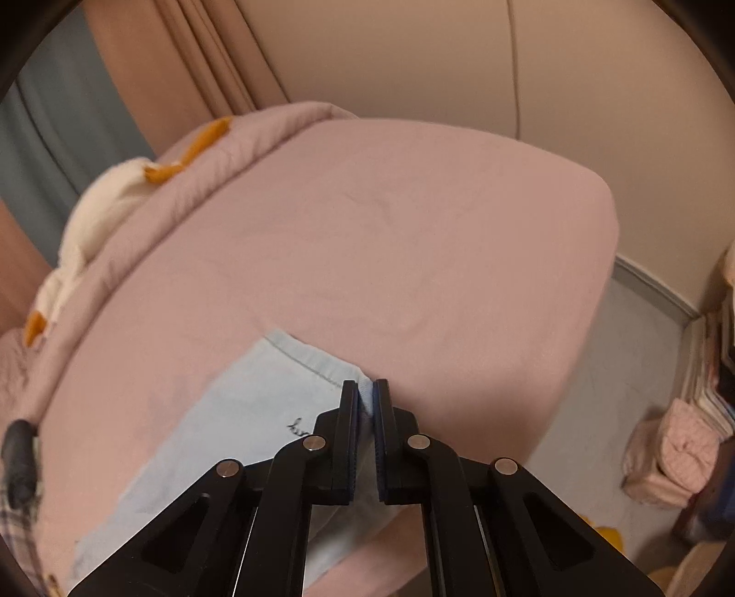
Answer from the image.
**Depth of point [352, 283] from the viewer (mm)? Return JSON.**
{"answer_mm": 232}

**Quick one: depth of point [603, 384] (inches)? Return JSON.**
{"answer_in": 19.7}

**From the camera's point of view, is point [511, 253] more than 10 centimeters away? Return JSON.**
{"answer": true}

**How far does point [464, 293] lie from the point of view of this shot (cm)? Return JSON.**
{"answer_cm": 19.8}

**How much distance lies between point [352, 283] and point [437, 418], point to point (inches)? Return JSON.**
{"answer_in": 5.0}

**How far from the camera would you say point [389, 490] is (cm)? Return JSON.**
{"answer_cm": 6.6}

